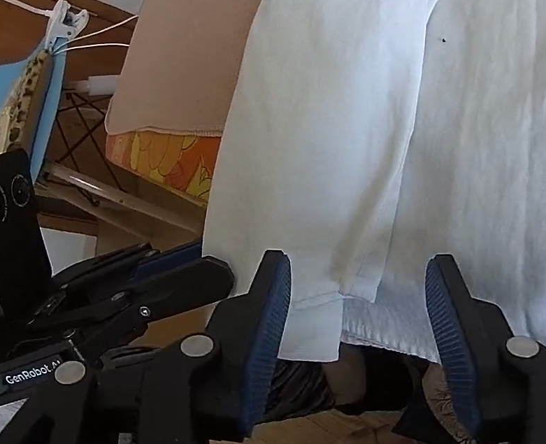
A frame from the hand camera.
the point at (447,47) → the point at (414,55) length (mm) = 14
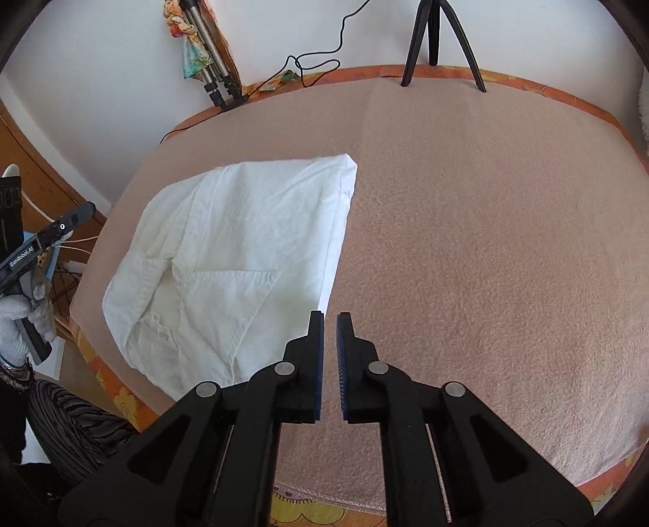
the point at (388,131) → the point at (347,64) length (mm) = 264
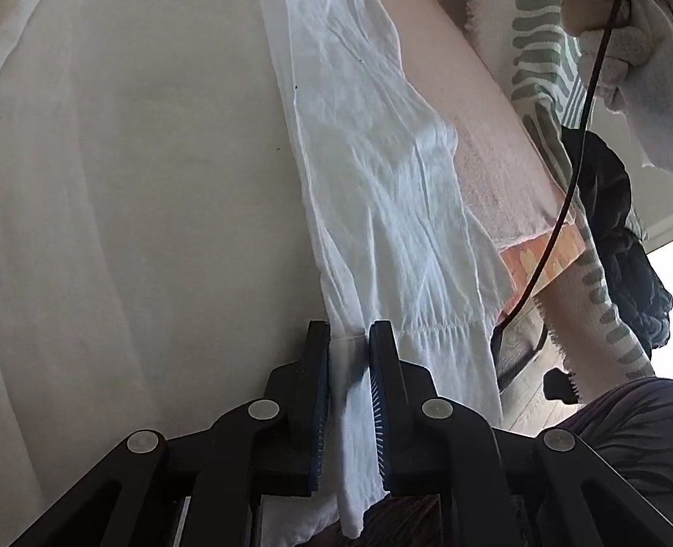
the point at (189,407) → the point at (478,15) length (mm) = 857
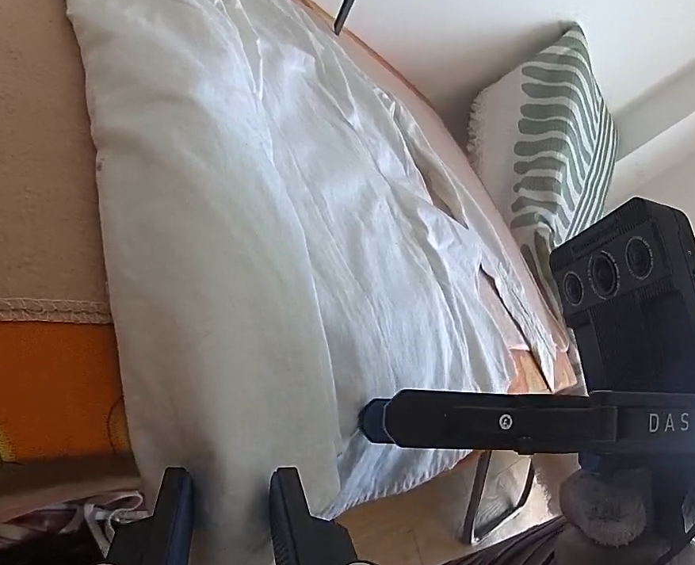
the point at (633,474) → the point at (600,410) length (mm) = 69
